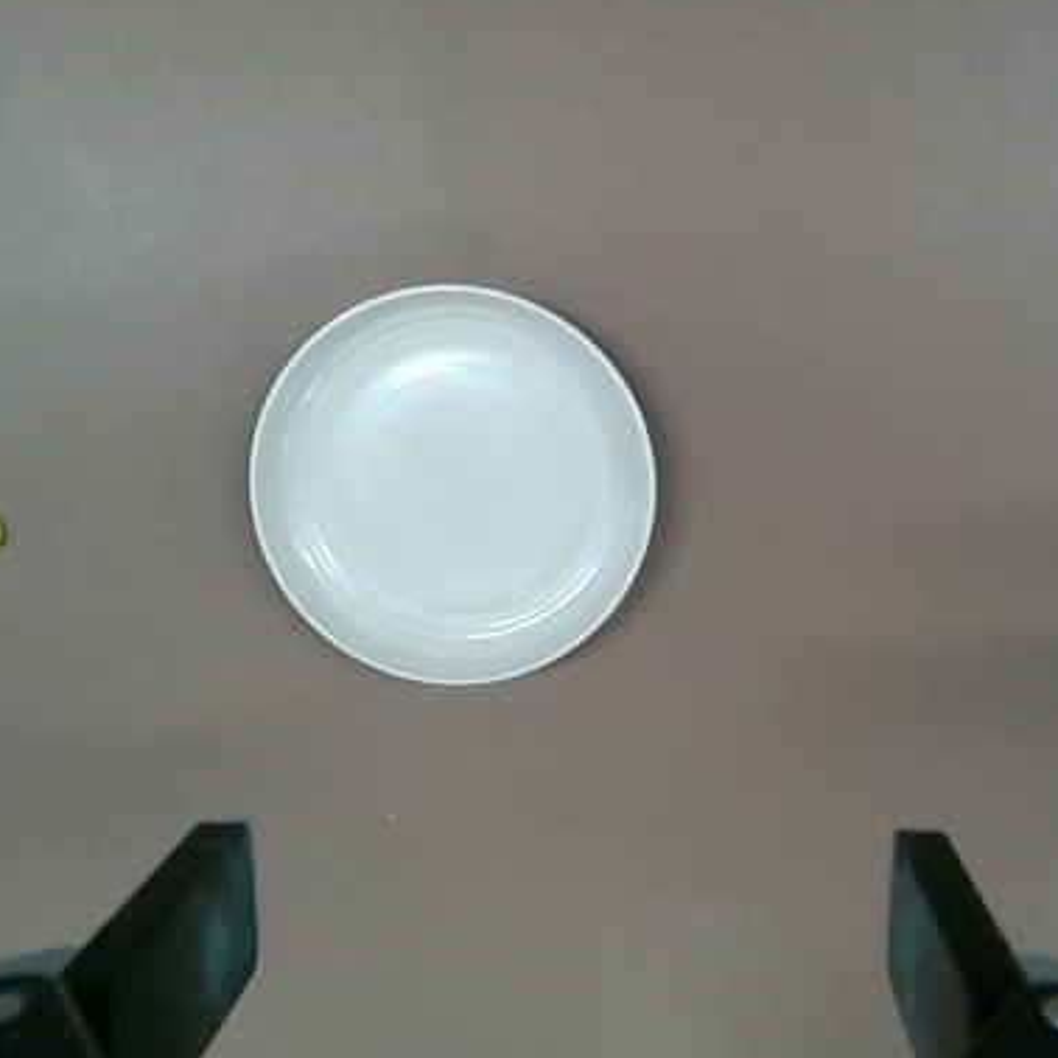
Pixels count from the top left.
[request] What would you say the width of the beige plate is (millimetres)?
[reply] 201 millimetres
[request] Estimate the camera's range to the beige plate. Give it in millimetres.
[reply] 550 millimetres
